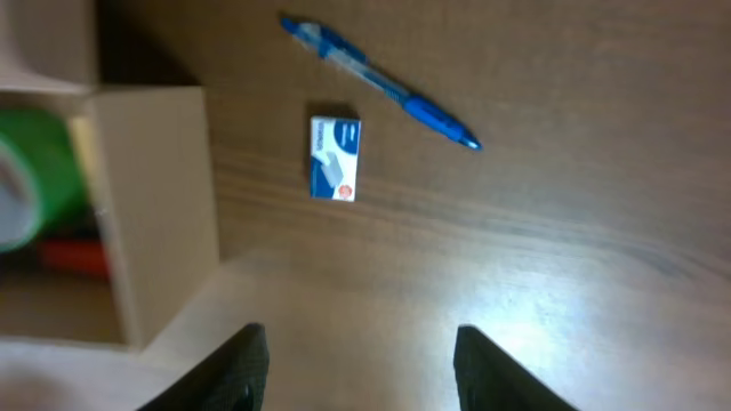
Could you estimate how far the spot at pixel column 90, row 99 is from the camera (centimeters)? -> About 14.9 centimeters.
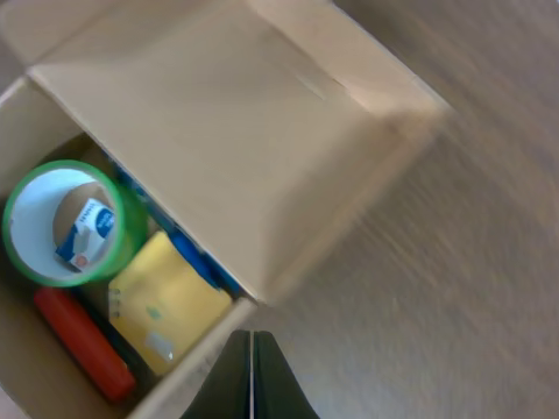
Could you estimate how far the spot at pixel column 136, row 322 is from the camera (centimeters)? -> About 28.4 centimeters.
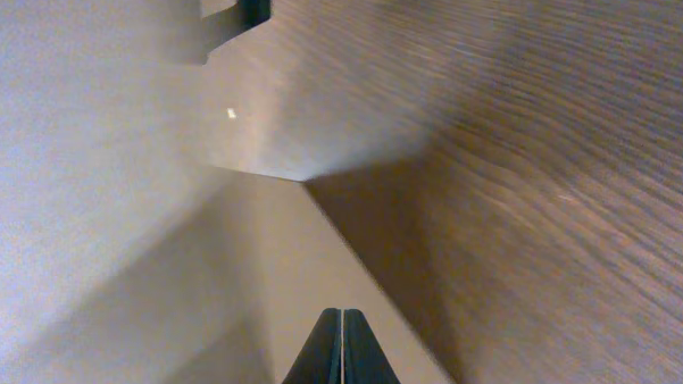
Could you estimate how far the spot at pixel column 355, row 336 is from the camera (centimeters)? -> About 7.5 centimeters.
